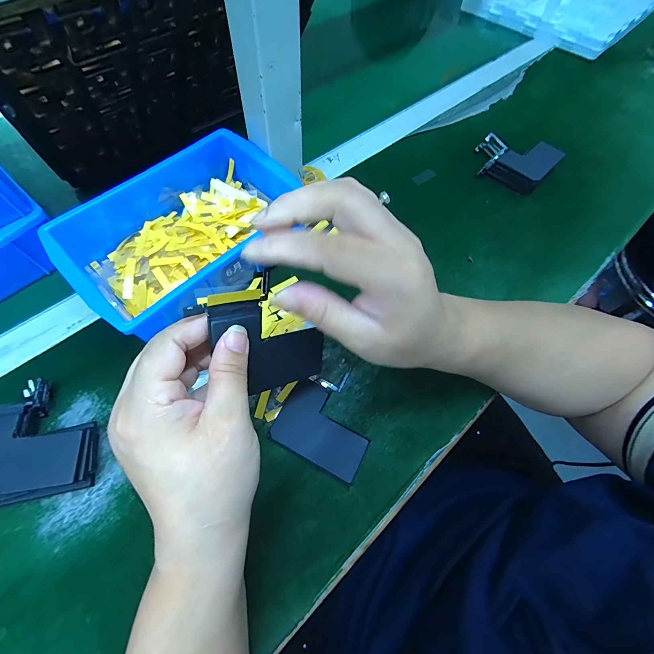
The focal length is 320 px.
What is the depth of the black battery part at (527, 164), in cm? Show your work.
Endpoints: (478, 144), (548, 175)
True span: about 9.8 cm
Span in the image = sqrt((548 - 478)^2 + (175 - 144)^2) = 77 px
Depth = focal length * true span / span in the image = 320 * 9.8 / 77 = 40.7 cm
